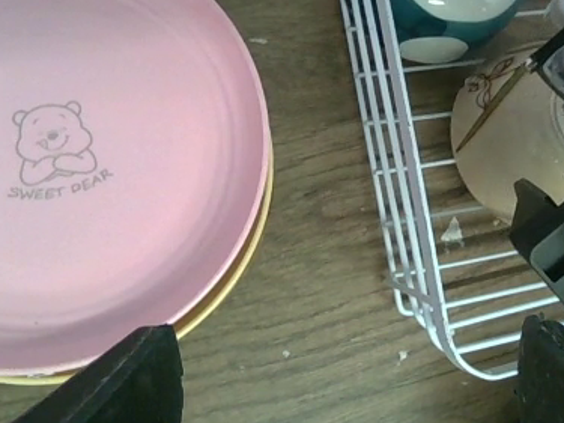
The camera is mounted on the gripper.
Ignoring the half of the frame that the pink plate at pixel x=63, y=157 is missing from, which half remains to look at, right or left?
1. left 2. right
1. left
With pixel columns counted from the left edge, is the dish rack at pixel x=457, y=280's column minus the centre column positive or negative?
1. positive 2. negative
1. positive
